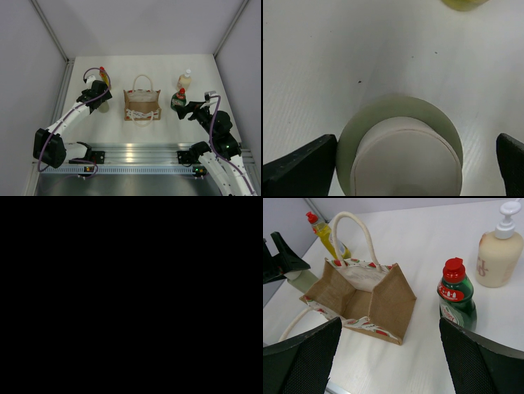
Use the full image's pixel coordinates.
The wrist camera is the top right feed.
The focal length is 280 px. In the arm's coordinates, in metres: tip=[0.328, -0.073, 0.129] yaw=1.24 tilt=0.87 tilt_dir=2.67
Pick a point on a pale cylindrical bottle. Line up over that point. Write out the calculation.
Pale cylindrical bottle: at (398, 172)
Where the gripper would land: (414, 141)
Gap right in the picture ≈ -0.011 m
Gap up in the picture ≈ -0.007 m
Picture right, in the arm's axes = (cos(yaw), sin(yaw)) = (cos(1.24), sin(1.24)) = (0.325, 0.946)
Picture up, in the arm's axes = (-sin(yaw), cos(yaw)) = (-0.946, 0.325)
Move = gap right × picture right + gap up × picture up = -0.011 × (0.325, 0.946) + (-0.007) × (-0.946, 0.325) = (0.003, -0.013) m
Target = tip + move = (0.328, -0.073) + (0.003, -0.013) = (0.331, -0.086) m
Length of the move = √(0.003² + (-0.013)²) = 0.013 m
Already lined up (within 0.02 m)? 0.013 < 0.02, so yes
